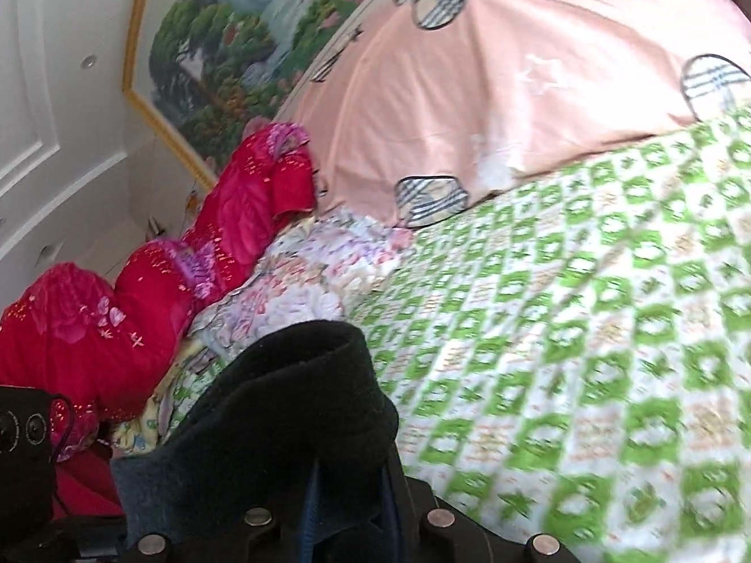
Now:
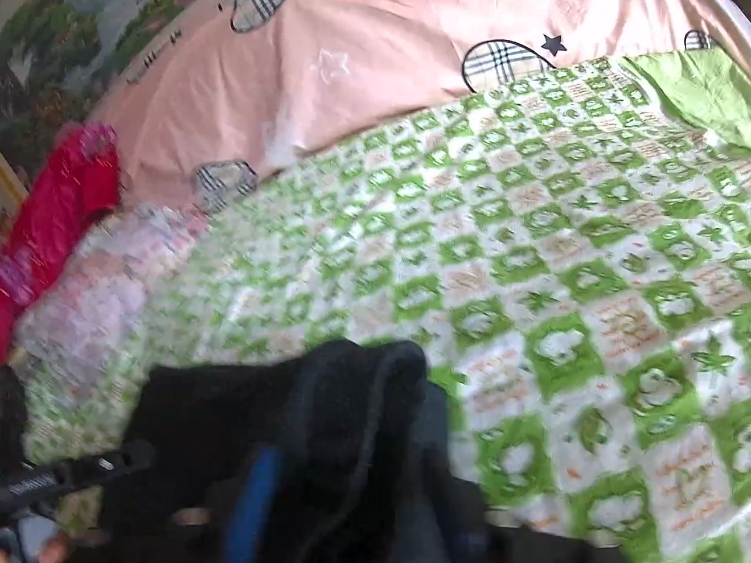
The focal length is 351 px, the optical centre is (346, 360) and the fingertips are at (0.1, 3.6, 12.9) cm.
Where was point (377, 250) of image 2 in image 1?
[612, 337]
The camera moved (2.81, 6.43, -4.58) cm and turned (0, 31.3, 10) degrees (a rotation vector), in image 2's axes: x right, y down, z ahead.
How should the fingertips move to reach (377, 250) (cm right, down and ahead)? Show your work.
In image 1: (612, 337)
Lens distortion: too large to triangulate
Depth: about 32.6 cm
Right of the camera: about 3.1 cm
Down from the camera: about -10.6 cm
From the fingertips = (right, down, depth) - fingertips = (3.1, -10.6, 32.6) - (0.1, 3.6, 12.9) = (3.0, -14.2, 19.7) cm
Between the fingers? no
